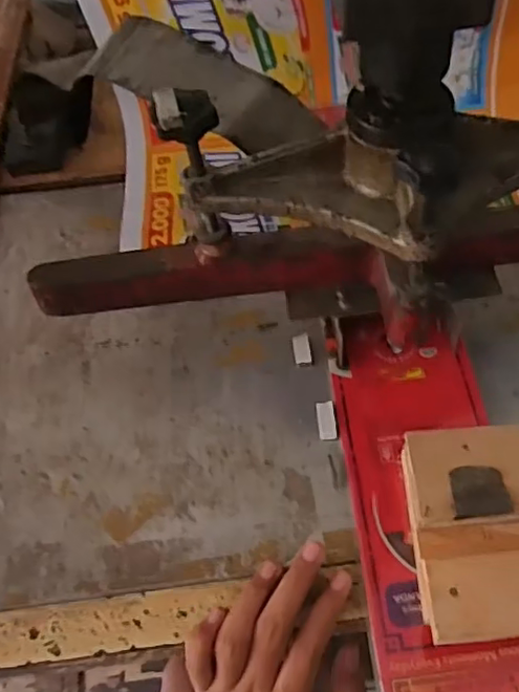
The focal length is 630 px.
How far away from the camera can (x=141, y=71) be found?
18.52 inches

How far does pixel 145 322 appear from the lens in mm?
525

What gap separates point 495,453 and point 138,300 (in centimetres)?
25.8

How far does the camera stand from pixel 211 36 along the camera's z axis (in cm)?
60.8

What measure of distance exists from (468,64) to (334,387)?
0.368 meters

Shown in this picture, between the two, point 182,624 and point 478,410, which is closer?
point 182,624

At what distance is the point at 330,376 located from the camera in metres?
0.464

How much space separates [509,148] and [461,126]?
34mm

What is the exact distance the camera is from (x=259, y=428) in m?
0.446

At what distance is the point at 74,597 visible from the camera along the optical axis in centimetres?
38.9

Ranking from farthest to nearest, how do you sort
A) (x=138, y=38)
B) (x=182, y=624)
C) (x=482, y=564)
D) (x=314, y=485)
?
1. (x=138, y=38)
2. (x=314, y=485)
3. (x=182, y=624)
4. (x=482, y=564)

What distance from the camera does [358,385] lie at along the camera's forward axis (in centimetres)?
45.5

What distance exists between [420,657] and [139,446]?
0.235 metres

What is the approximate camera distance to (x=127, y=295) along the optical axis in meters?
0.444

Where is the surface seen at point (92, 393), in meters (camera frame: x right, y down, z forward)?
(-0.124, 0.038, 0.487)

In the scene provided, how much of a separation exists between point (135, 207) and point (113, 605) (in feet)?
1.197

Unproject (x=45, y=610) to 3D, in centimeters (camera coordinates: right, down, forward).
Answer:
(-13.2, 16.4, 38.7)

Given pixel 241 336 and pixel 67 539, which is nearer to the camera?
pixel 67 539

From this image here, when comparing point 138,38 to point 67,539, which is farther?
point 138,38

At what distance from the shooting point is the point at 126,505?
0.421 metres

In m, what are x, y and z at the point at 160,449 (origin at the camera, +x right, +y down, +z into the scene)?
(-0.068, 0.074, 0.444)

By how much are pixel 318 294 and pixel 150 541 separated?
0.674 feet

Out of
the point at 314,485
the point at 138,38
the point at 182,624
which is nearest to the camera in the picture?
the point at 182,624
